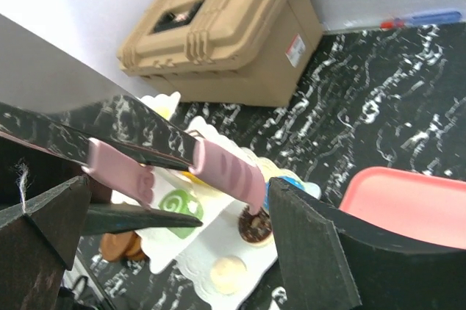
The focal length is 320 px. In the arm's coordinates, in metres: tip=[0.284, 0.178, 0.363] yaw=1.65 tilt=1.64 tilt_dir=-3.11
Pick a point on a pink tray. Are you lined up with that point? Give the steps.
Pink tray: pixel (445, 211)
Where the gripper would land if lowered straight down: below the picture
Error right in the picture ≈ 0.113 m
Error up in the picture ≈ 0.108 m
Picture right, in the arm's axes = (cos(yaw), sin(yaw)) = (cos(1.65), sin(1.65)) = (-0.079, 0.997)
Picture up, in the arm's axes = (-sin(yaw), cos(yaw)) = (-0.997, -0.079)
Move = error right × picture right + error up × picture up = 0.113 × (-0.079, 0.997) + 0.108 × (-0.997, -0.079) = (-0.117, 0.104) m
New position = tip + move = (0.284, 0.178) + (-0.117, 0.104) = (0.167, 0.282) m
Distance to move = √((-0.117)² + 0.104²) = 0.157 m
Lined up (within 0.02 m)? 0.157 ≥ 0.02, so no
